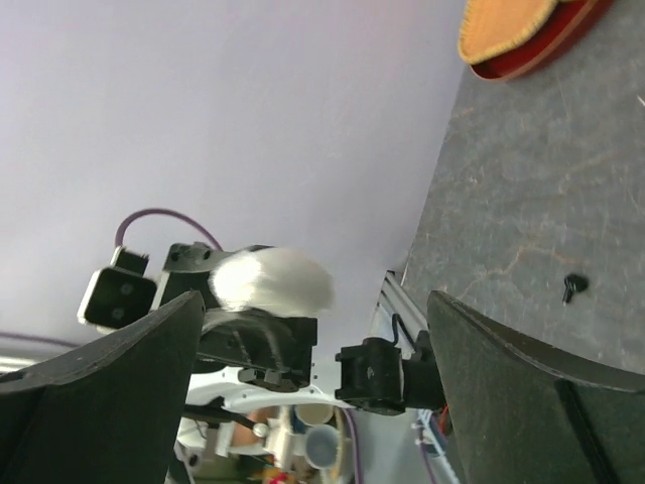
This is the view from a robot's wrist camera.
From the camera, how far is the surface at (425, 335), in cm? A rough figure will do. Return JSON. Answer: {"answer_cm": 61}
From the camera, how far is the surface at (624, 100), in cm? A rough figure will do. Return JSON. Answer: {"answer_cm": 35}
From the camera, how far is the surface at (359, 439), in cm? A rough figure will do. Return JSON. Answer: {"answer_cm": 82}
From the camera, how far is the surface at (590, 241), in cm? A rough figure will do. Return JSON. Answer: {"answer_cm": 36}
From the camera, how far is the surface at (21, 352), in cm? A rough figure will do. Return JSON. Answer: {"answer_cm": 76}
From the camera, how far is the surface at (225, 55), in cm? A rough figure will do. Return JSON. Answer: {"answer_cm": 65}
